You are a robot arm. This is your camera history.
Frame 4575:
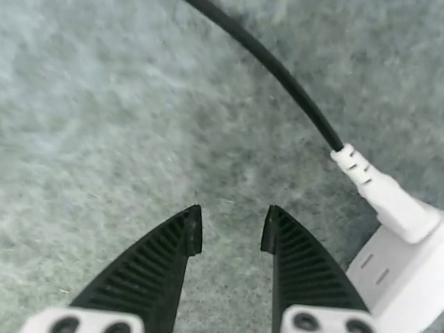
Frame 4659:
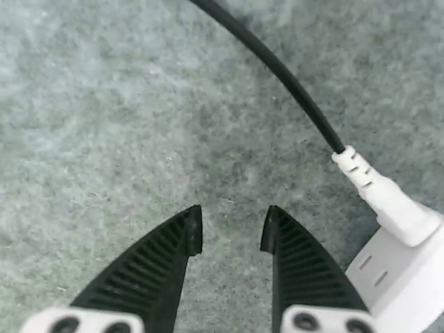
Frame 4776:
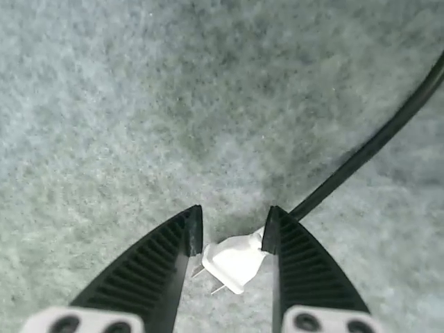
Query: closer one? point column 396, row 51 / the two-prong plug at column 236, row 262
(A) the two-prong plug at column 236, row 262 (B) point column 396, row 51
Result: (B)
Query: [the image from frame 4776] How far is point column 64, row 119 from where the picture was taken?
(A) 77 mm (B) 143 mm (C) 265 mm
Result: (B)
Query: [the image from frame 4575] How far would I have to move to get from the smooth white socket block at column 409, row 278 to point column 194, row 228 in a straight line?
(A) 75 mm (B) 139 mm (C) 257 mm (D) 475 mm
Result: (A)
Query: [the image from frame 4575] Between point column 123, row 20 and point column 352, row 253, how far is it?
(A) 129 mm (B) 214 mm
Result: (A)
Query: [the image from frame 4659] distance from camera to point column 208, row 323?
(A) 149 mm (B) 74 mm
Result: (A)
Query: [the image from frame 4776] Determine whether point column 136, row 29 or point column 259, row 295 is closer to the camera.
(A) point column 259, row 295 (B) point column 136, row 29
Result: (B)
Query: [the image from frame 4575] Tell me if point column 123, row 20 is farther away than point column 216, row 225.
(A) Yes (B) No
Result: (B)
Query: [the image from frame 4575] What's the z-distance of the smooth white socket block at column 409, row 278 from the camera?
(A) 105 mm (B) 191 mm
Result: (A)
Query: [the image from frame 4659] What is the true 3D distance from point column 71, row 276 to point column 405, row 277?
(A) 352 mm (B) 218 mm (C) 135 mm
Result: (C)
